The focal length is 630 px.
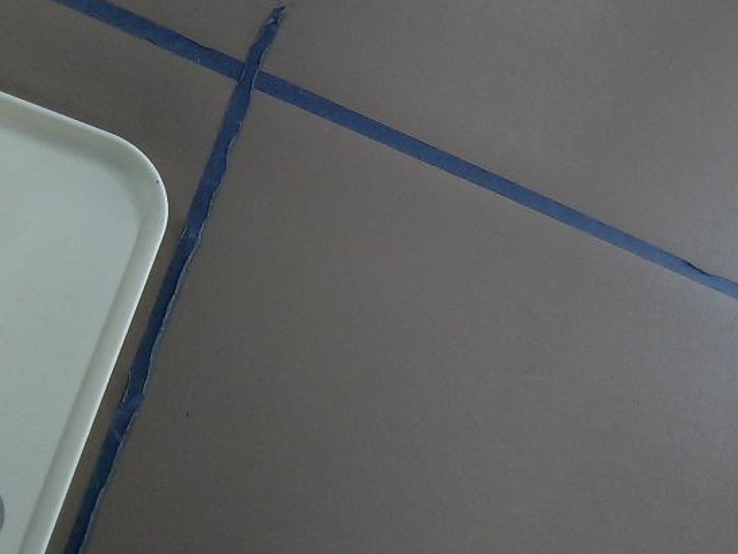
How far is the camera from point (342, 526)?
0.32m

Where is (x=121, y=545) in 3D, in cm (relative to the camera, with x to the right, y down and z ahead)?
(-11.2, 12.2, 28.8)

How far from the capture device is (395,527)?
33.0 centimetres

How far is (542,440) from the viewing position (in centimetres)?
35.9

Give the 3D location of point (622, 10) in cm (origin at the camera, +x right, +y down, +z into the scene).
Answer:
(15.7, -16.5, 38.2)

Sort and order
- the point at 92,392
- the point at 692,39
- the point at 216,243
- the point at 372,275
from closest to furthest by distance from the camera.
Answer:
the point at 92,392 < the point at 216,243 < the point at 372,275 < the point at 692,39

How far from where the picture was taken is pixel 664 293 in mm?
389

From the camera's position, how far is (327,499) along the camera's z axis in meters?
0.32

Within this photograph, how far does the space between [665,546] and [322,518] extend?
22.3 cm

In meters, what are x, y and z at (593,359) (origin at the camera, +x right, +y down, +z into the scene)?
(0.134, 0.049, 0.371)

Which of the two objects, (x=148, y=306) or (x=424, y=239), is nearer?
(x=148, y=306)

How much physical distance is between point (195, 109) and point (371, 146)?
0.292 ft

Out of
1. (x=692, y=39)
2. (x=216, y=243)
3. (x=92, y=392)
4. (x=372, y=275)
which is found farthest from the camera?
(x=692, y=39)

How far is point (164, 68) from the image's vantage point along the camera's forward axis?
29.8 cm

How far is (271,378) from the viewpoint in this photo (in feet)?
1.02

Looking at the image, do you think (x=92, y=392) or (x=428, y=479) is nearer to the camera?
(x=92, y=392)

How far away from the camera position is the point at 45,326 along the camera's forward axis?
10.93 inches

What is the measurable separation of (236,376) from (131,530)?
82mm

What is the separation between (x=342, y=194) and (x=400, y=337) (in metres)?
0.08

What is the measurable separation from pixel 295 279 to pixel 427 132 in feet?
0.35

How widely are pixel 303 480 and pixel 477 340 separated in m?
0.12

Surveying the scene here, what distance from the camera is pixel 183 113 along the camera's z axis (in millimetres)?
300

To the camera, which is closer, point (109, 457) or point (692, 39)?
point (109, 457)
